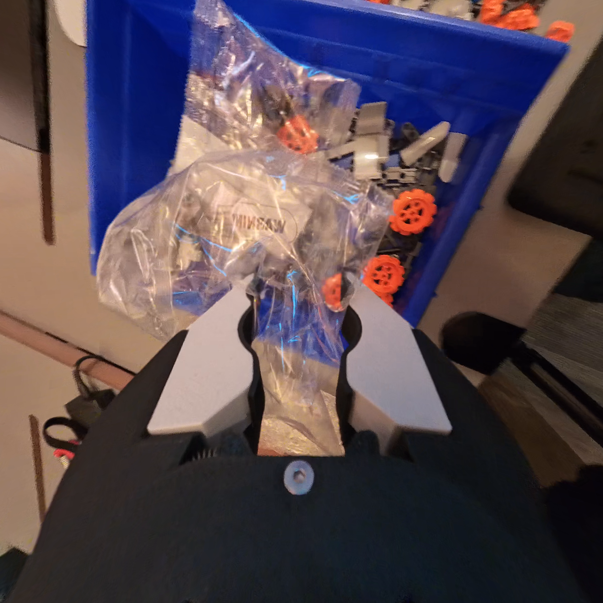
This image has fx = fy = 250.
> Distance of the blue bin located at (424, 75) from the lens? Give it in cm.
Approximately 16.2 centimeters.
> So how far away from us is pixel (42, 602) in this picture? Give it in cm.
3.7 centimeters from the camera.
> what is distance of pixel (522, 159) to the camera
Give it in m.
Its depth is about 0.216 meters.
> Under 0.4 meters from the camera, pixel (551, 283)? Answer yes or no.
yes
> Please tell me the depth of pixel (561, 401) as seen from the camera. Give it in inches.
Roughly 10.6 inches from the viewpoint.
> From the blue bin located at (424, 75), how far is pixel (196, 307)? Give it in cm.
Roughly 20.2 centimeters.
